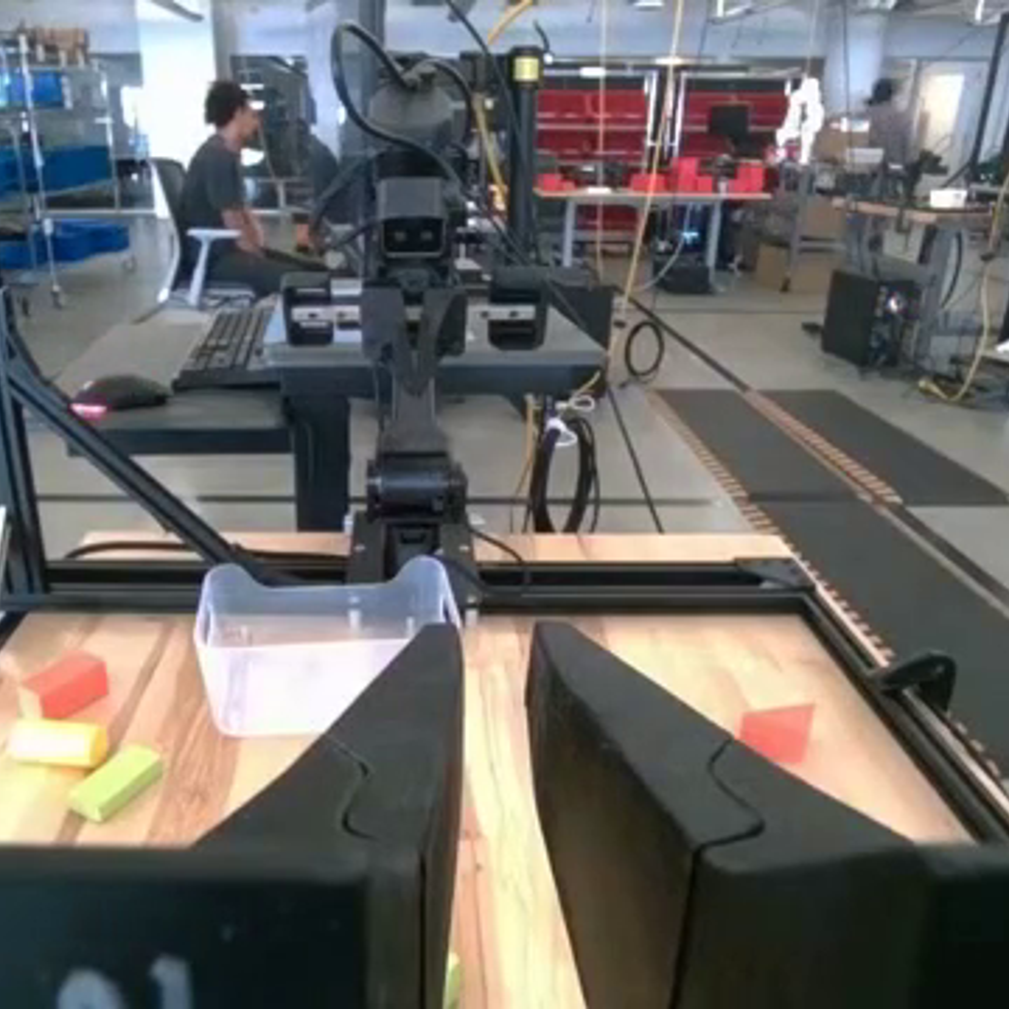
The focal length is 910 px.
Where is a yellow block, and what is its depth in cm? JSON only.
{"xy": [65, 744], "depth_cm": 63.1}
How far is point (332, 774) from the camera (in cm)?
6.8
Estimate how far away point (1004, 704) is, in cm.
210.7
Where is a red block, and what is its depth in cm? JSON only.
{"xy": [71, 685], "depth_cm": 68.6}
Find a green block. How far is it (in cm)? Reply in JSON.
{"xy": [127, 772], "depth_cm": 61.2}
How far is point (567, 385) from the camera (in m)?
1.21
